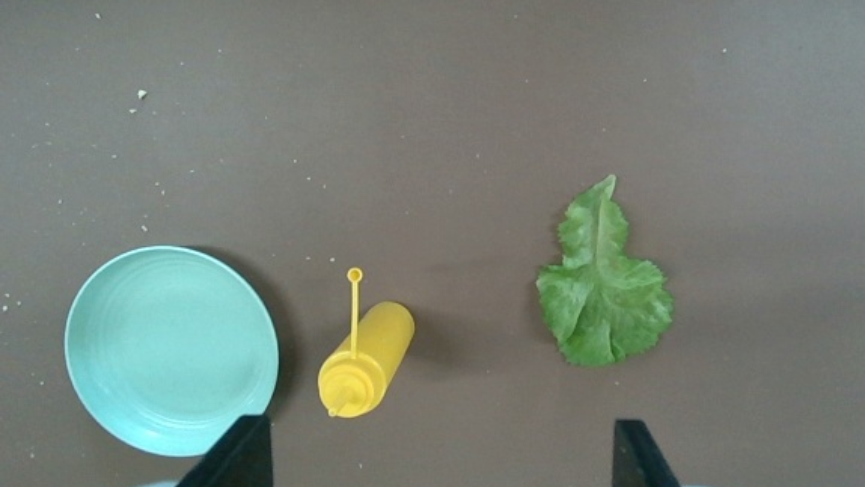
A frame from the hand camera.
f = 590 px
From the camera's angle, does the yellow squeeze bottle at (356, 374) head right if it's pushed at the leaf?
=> yes
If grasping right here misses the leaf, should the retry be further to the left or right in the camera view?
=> right
